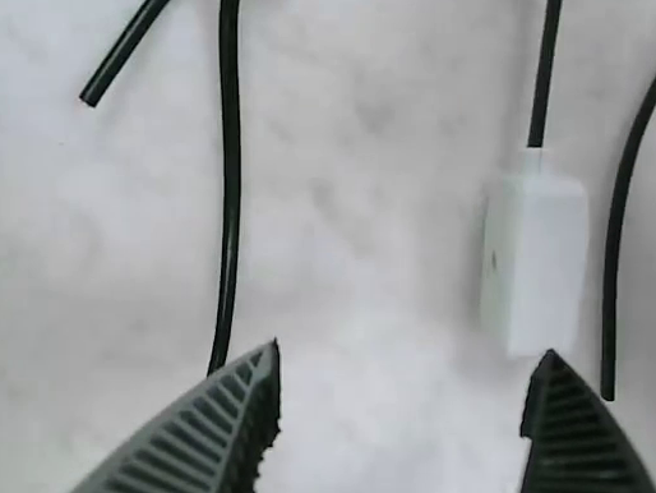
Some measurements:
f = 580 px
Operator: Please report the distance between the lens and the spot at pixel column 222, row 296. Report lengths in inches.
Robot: 6.8 inches
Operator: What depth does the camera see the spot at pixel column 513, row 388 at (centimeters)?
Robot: 18.6 centimeters
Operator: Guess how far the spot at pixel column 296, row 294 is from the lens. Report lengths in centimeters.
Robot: 17.4 centimeters
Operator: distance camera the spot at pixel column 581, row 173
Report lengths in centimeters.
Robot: 16.3 centimeters
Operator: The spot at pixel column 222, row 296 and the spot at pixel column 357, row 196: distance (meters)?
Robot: 0.050 meters
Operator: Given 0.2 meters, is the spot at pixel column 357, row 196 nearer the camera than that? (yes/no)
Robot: yes
